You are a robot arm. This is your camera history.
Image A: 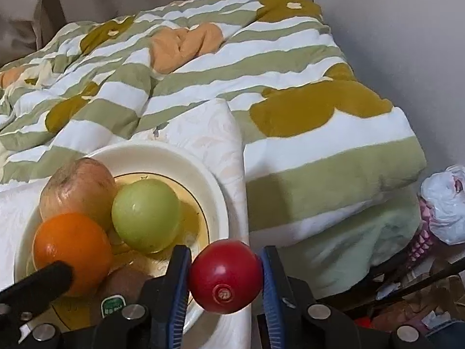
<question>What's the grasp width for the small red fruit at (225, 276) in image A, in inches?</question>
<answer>1.1 inches</answer>
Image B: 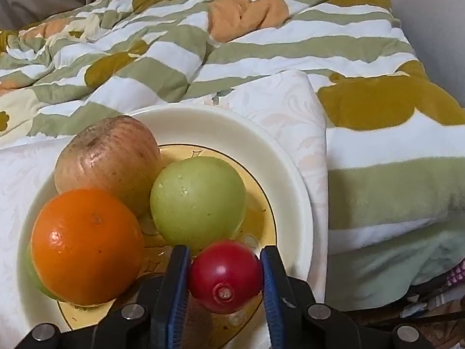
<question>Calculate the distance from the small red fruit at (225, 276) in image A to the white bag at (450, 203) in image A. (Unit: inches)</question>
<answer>22.6 inches</answer>
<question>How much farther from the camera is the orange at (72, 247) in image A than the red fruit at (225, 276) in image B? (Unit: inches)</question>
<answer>2.6 inches</answer>
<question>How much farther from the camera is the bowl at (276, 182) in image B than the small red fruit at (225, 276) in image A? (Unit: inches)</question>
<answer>2.9 inches</answer>
